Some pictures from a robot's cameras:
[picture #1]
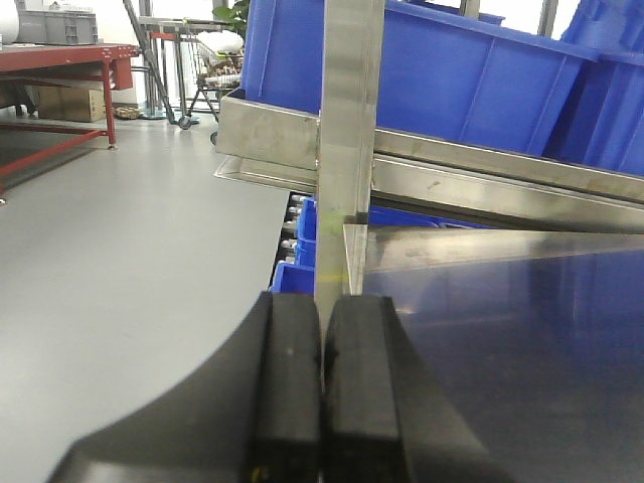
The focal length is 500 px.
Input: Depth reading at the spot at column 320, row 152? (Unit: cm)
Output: 56.4 cm
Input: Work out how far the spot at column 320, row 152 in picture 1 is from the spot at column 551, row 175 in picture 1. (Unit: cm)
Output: 29.1 cm
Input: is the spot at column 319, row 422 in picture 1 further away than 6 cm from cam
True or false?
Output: true
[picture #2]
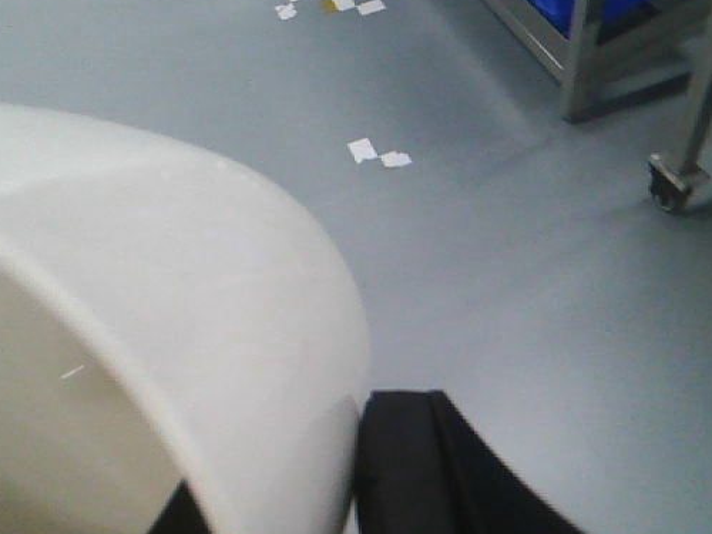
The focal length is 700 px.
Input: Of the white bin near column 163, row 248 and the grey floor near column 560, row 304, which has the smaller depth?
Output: the white bin
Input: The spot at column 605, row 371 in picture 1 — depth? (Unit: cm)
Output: 32.2 cm
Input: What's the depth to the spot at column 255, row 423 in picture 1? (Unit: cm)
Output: 7.2 cm
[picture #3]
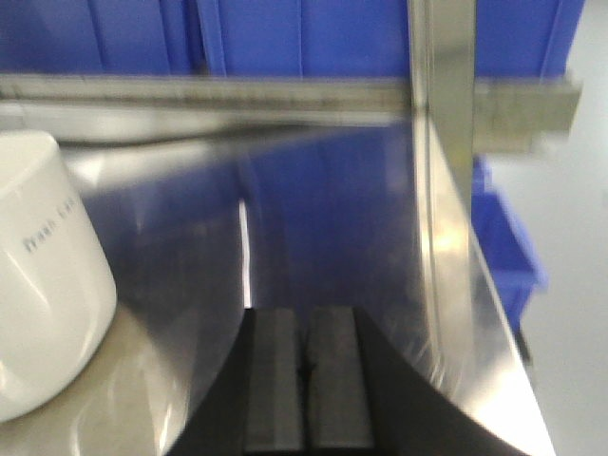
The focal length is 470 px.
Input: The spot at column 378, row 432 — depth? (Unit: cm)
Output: 7.1 cm
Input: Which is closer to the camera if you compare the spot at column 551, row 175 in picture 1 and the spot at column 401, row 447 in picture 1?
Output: the spot at column 401, row 447 in picture 1
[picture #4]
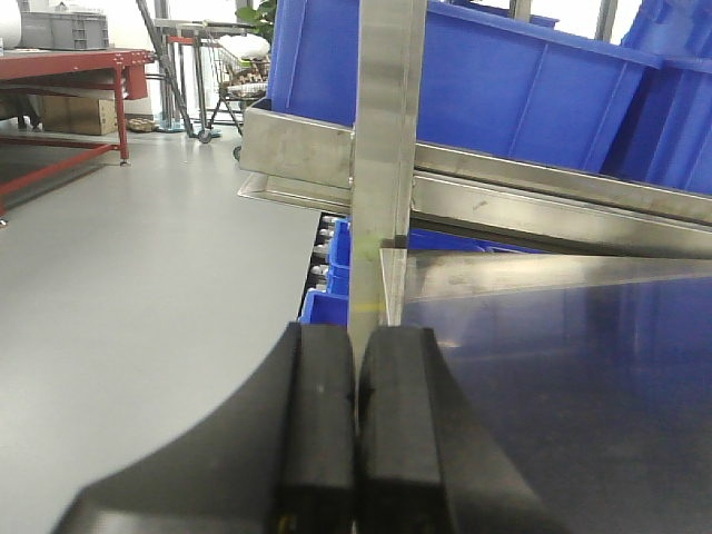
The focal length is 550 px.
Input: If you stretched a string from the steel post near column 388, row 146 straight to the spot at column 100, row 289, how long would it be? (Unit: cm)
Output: 173.3 cm
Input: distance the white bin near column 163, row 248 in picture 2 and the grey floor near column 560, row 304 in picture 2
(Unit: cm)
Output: 119.0 cm
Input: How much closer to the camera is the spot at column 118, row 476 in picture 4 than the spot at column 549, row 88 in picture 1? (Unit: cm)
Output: 60.5 cm
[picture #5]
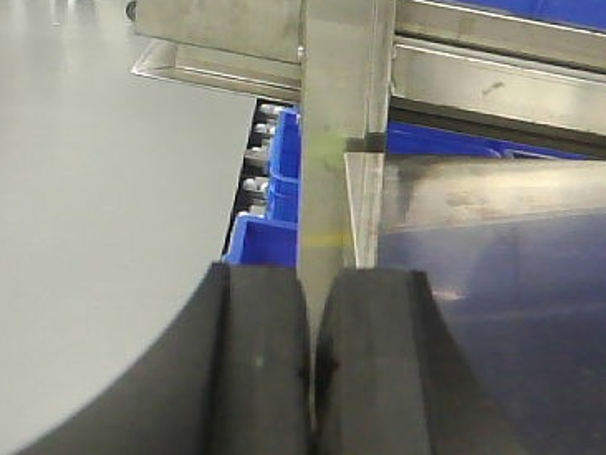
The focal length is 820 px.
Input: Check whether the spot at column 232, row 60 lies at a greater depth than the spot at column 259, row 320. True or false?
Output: true
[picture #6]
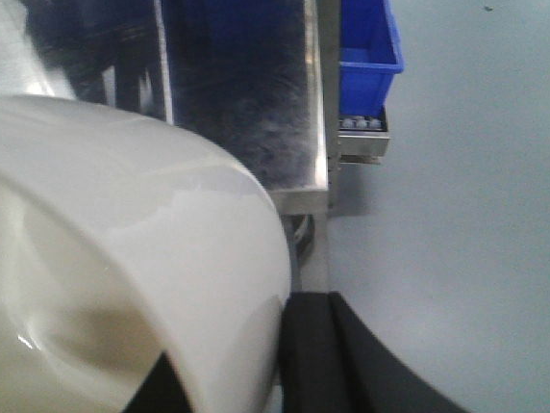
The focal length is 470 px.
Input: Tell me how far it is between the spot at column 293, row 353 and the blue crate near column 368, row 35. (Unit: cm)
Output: 146.5 cm
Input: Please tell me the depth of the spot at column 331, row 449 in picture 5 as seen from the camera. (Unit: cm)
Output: 8.3 cm
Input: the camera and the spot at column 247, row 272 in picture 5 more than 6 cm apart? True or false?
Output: true
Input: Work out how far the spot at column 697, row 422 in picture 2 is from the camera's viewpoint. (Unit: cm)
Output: 107.8 cm
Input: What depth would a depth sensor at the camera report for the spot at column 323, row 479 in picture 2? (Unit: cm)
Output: 10.6 cm
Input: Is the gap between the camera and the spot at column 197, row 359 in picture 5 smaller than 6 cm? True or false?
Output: false
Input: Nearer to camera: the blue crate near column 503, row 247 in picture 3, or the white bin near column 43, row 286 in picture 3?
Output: the white bin
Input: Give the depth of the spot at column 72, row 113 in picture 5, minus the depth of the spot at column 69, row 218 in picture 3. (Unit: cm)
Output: 244.3 cm
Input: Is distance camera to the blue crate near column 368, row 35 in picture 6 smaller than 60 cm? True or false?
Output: false
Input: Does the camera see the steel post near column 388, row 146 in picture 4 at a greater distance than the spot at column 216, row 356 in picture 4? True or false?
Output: false
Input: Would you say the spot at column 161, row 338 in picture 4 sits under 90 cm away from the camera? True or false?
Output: false
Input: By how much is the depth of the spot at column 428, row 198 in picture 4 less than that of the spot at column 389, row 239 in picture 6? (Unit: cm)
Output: 69.6 cm
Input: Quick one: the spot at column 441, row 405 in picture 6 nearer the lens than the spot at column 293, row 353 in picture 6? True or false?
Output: true
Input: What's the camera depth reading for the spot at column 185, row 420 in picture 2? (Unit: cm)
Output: 8.4 cm
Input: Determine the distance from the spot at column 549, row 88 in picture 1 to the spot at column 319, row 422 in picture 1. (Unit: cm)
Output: 70.5 cm
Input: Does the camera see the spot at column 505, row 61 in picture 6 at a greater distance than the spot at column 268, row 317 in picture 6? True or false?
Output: true
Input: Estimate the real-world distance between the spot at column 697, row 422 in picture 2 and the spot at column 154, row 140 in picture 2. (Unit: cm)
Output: 112.2 cm
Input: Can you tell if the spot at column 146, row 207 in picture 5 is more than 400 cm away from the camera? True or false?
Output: false
